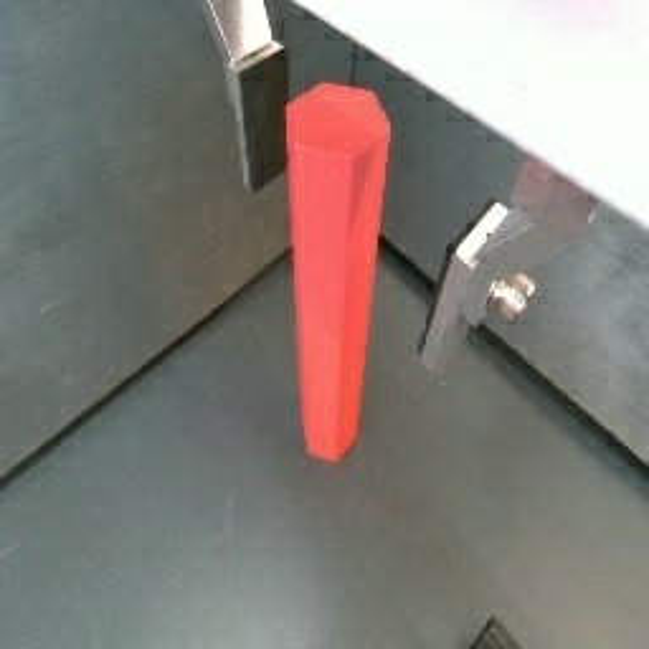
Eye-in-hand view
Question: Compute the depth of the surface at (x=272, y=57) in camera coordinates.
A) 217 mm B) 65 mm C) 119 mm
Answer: C)

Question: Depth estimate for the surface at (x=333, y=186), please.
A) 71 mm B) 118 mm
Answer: B)

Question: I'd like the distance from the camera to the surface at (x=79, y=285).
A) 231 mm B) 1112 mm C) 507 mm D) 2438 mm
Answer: A)

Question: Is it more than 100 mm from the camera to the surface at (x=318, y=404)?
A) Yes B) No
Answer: A)

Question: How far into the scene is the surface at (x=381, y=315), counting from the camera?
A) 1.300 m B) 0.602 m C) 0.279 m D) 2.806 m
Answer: C)

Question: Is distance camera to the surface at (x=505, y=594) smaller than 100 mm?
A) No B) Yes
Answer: A)

